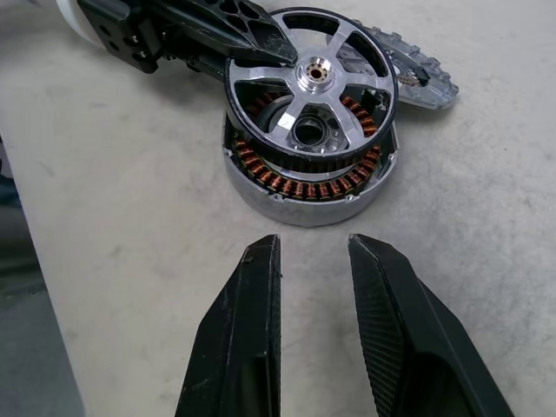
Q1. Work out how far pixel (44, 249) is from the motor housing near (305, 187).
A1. 13.3 cm

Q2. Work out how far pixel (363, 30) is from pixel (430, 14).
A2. 14.2 cm

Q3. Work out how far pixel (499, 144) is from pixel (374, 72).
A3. 10.0 cm

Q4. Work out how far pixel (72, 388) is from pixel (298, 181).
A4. 13.6 cm

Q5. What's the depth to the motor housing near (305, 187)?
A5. 16.6 cm

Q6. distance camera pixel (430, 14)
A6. 26.9 cm

